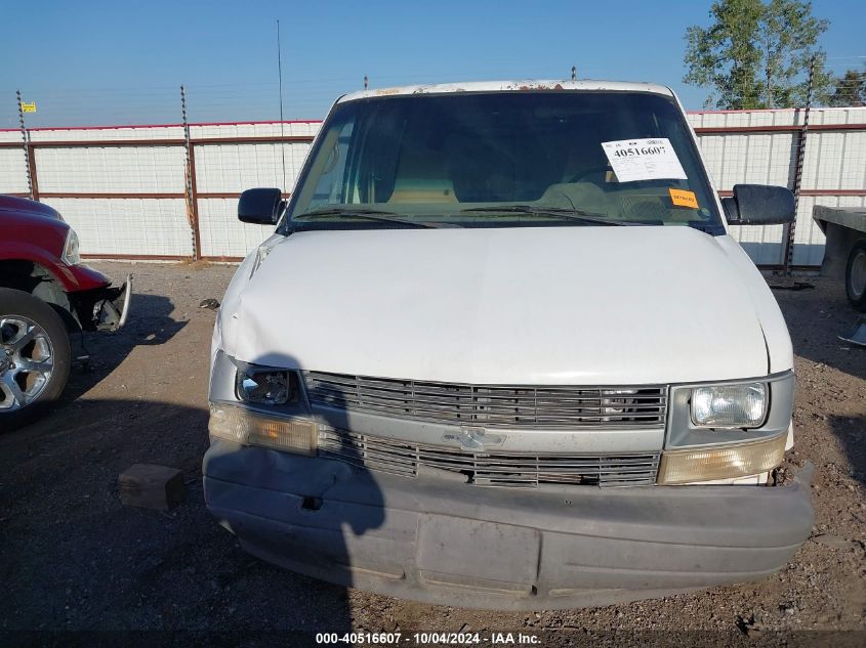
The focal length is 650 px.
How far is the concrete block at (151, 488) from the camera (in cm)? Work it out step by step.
Opposite edges: (117, 481), (186, 493)
True size ≈ 38.1 cm
Size in pixels = √((186 - 117)² + (493 - 481)²) = 70 px
Depth = focal length · true size / size in pixels = 650 · 38.1 / 70 = 353.8 cm
